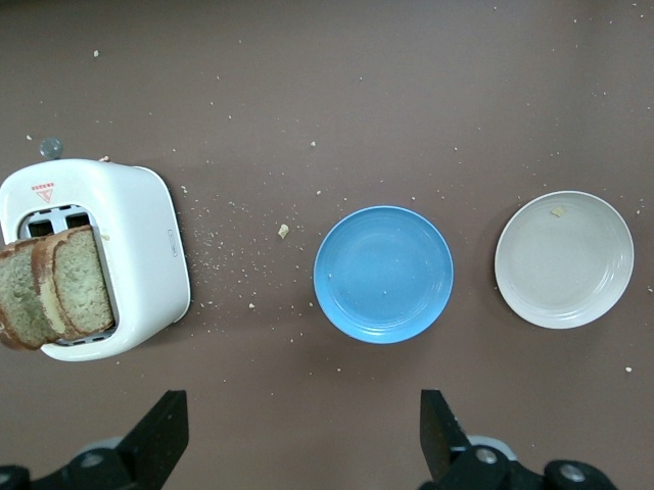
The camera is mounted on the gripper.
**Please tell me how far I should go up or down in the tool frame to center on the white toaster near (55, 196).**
It's 9.6 centimeters up in the gripper's frame.

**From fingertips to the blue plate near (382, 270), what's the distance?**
42.2 centimeters.

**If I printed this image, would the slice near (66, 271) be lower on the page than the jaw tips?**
No.

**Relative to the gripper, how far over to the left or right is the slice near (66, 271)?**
Should be 24.1 centimeters left.

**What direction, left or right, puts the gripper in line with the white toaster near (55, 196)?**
Easy: left.

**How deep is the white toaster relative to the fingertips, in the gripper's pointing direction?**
Approximately 25.8 centimeters.

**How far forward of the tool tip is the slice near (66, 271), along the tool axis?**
About 21.2 centimeters, forward only.

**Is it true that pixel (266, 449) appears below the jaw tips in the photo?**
Yes.

